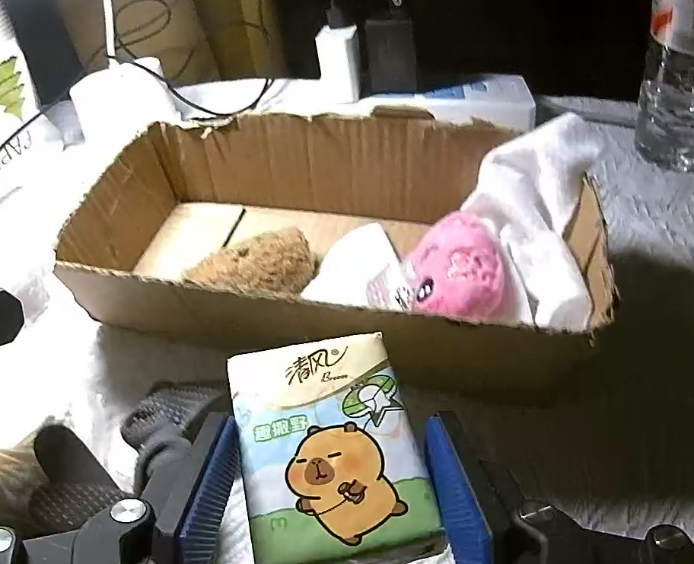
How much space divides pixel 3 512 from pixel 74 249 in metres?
0.15

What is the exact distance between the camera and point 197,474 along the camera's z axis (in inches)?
3.47

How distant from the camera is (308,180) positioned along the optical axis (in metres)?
0.29

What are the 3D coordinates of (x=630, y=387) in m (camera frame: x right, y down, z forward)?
(0.141, 0.051, 0.198)

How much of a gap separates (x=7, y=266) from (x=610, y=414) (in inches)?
16.51

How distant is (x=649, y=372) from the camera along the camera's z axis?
0.20 metres

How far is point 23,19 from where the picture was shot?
0.42m

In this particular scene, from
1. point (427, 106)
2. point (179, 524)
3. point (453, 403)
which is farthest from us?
point (427, 106)

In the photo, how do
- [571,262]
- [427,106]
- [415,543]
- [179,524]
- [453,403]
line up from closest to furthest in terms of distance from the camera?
[179,524]
[415,543]
[571,262]
[453,403]
[427,106]

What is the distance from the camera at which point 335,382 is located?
123mm

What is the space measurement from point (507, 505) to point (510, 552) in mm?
10

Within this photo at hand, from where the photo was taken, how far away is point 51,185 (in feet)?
1.24

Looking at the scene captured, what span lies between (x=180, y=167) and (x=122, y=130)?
0.14m

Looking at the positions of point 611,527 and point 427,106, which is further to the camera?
point 427,106

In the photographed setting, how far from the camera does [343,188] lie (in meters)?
0.28

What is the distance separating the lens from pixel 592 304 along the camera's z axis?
16.5 centimetres

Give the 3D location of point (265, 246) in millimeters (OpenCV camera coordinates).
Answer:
(-41, -18, 232)

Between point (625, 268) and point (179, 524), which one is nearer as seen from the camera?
point (179, 524)

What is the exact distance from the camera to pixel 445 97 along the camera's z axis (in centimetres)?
35.9

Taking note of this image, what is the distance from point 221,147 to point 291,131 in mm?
50

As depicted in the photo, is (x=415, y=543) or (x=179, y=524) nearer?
(x=179, y=524)

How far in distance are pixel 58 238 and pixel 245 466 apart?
18.2cm

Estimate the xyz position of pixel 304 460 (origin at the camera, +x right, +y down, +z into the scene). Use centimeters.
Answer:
(-1.0, 4.3, 10.7)
